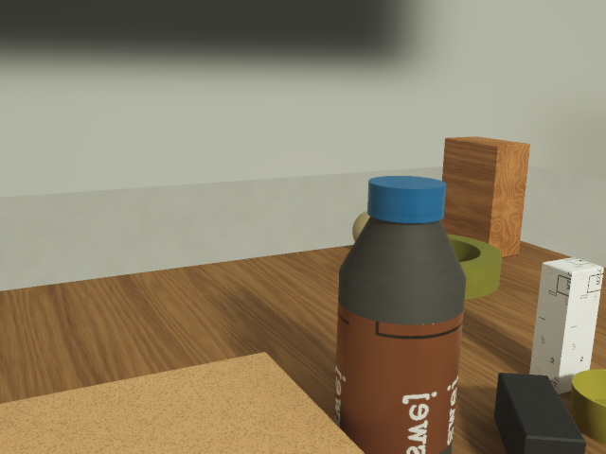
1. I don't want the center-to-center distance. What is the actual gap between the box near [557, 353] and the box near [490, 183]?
21.5 cm
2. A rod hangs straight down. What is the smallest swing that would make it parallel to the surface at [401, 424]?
0 degrees
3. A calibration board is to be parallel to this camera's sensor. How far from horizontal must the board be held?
76 degrees
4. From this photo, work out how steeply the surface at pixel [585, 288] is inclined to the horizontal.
90 degrees
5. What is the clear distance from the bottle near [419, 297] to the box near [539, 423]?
2.5 cm
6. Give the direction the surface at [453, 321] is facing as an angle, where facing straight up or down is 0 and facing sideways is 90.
89 degrees
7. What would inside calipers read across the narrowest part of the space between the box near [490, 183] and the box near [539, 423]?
27.1 cm
